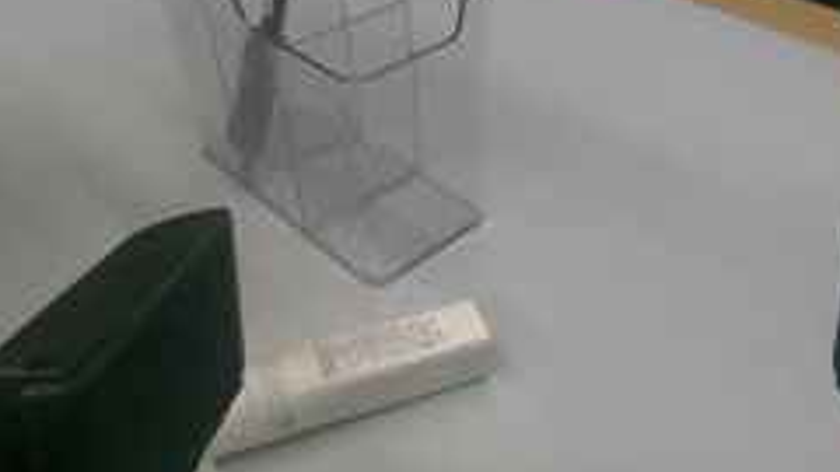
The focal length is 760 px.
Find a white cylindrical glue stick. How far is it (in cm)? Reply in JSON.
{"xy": [411, 358], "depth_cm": 22.6}
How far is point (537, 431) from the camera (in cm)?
23.0
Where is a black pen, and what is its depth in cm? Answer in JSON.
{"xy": [257, 68], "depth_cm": 25.8}
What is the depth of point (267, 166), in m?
0.29
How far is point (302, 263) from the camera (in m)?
0.29
